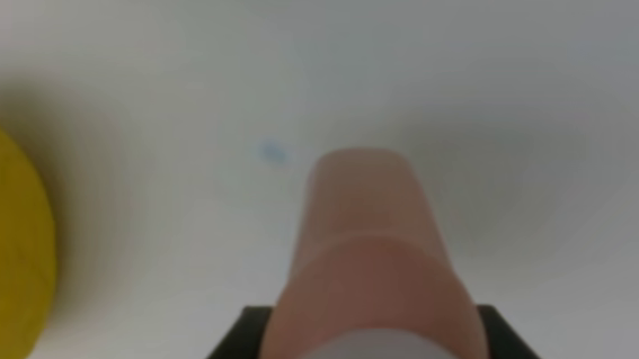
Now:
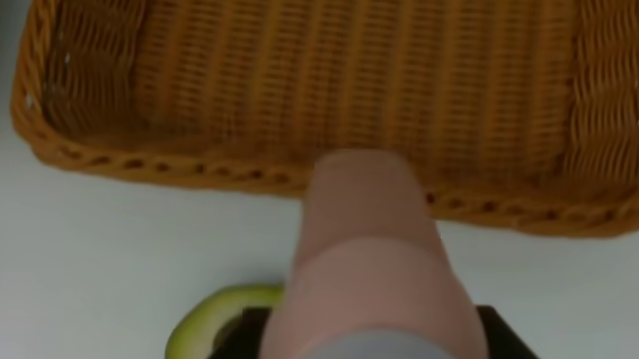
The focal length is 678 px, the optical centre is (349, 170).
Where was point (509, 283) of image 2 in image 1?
out of view
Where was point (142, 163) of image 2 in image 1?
out of view
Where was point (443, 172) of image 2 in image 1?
out of view
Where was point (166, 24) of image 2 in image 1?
out of view
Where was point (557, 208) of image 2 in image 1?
out of view
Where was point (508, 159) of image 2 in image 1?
out of view
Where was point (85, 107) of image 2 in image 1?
out of view
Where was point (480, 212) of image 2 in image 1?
out of view
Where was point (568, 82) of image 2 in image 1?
out of view
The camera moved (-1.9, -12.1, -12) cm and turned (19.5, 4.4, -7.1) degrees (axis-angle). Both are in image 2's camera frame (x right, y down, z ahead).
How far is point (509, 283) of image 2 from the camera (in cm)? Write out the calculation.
In image 1: out of view, so can't triangulate
Estimated depth ≈ 35.1 cm
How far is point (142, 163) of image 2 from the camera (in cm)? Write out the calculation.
In image 1: out of view, so can't triangulate
Estimated depth ≈ 29.5 cm
